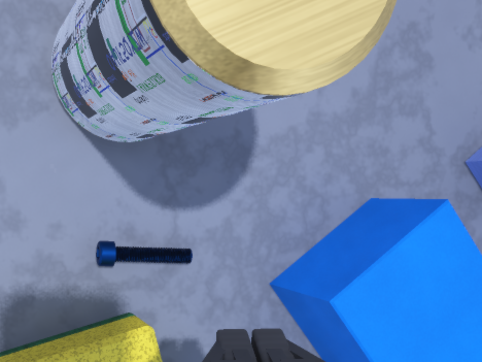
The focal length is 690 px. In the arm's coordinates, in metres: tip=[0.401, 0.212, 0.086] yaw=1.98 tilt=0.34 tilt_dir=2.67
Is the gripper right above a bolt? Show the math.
Bolt: pixel (139, 254)
Going straight down, the gripper lands at: (126, 279)
Offset right in the image ≈ 0.003 m
Offset up in the image ≈ 0.010 m
Image right, in the arm's axes = (cos(yaw), sin(yaw)) = (cos(1.98), sin(1.98)) = (-0.398, 0.917)
Image up, in the arm's axes = (-sin(yaw), cos(yaw)) = (-0.917, -0.398)
Move = offset right · image right + offset up · image up = 0.003 · (-0.398, 0.917) + 0.010 · (-0.917, -0.398) = (-0.010, -0.001) m
Target = tip + move = (0.401, 0.212) + (-0.010, -0.001) = (0.391, 0.211) m
Length of the move = √((-0.010)² + (-0.001)²) = 0.010 m
Lined up (within 0.02 m)? 0.010 < 0.02, so yes
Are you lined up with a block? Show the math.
Block: pixel (413, 317)
Going straight down, the gripper lands at: (126, 279)
Offset right in the image ≈ 0.090 m
Offset up in the image ≈ -0.012 m
Image right, in the arm's axes = (cos(yaw), sin(yaw)) = (cos(1.98), sin(1.98)) = (-0.398, 0.917)
Image up, in the arm's axes = (-sin(yaw), cos(yaw)) = (-0.917, -0.398)
Move = offset right · image right + offset up · image up = 0.090 · (-0.398, 0.917) + (-0.012) · (-0.917, -0.398) = (-0.025, 0.087) m
Target = tip + move = (0.401, 0.212) + (-0.025, 0.087) = (0.376, 0.299) m
Length of the move = √((-0.025)² + 0.087²) = 0.091 m
Lined up (within 0.02 m)? 0.091 ≥ 0.02, so no
